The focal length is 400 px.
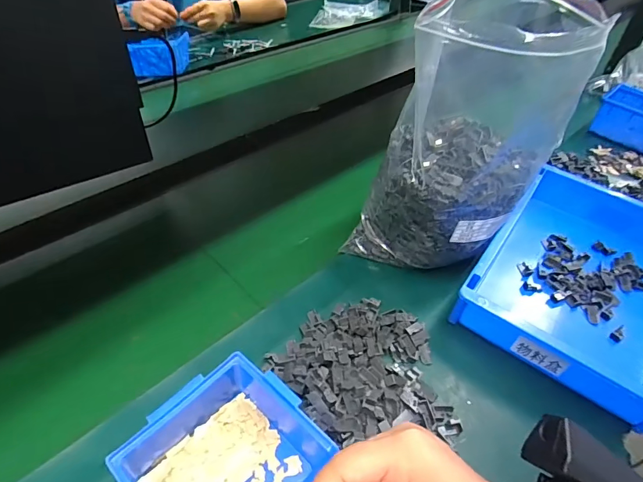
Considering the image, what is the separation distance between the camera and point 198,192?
0.673 m

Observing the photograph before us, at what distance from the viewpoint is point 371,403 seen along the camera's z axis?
366 millimetres

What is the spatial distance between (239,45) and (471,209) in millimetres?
924

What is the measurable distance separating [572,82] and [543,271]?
0.759 feet

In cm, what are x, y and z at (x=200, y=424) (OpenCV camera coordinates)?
(-10.8, 16.3, 35.6)

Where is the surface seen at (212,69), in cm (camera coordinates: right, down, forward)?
(-27.0, -42.5, 98.7)

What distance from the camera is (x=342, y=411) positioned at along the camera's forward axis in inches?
14.25

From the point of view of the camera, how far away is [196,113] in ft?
3.193

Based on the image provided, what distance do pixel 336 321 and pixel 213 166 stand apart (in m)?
0.392

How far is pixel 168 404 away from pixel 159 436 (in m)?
0.047

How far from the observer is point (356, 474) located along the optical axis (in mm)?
200

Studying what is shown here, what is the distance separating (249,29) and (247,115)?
18.06 inches

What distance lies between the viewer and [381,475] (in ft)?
0.648

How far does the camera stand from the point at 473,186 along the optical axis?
42.4cm

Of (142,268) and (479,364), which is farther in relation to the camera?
(142,268)

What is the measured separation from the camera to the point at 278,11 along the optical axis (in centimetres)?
126.3

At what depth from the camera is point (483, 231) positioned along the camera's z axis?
17.36 inches

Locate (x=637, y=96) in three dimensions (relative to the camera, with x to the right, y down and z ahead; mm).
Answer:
(633, -290, 788)

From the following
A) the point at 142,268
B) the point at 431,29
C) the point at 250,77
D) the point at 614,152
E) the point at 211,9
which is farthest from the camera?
the point at 211,9

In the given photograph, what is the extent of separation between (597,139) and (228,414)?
2.747 feet

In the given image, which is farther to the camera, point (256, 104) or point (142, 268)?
point (256, 104)

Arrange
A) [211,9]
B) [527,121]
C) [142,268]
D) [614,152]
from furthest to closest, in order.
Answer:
[211,9] → [614,152] → [142,268] → [527,121]

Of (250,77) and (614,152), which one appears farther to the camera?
(250,77)
